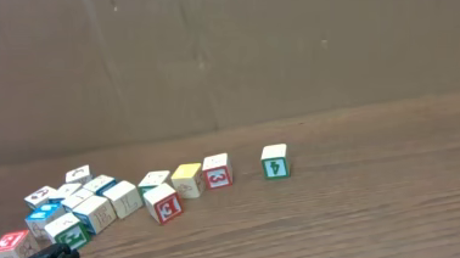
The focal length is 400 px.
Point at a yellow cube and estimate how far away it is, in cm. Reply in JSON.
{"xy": [185, 178], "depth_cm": 46.9}
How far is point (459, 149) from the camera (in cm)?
46.2
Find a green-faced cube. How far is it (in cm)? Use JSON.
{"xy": [275, 161], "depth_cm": 47.5}
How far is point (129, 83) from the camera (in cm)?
62.6
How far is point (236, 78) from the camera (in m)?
0.616
